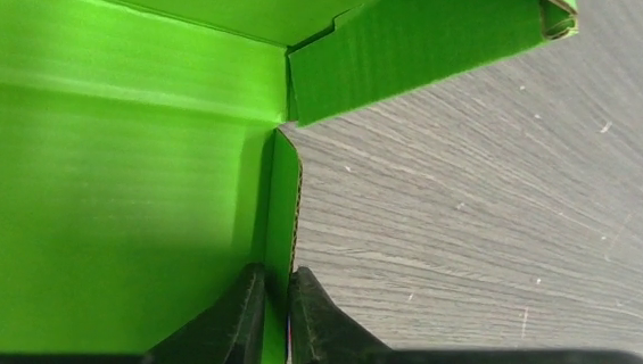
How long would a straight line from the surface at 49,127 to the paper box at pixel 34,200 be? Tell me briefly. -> Best guess: 0.7 in.
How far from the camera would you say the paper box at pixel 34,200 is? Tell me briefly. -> Somewhere near 4.2 in.
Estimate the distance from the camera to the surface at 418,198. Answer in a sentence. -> The surface at 418,198 sits about 8.0 in away.
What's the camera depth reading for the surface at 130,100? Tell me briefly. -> Roughly 4.7 in from the viewpoint.
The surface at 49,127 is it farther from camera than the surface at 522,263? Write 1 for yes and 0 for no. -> 0
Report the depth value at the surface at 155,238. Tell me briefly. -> Maybe 4.9 in.
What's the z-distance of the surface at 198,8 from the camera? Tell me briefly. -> Close to 4.7 in.
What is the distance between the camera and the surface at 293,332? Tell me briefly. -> Depth: 4.9 in.
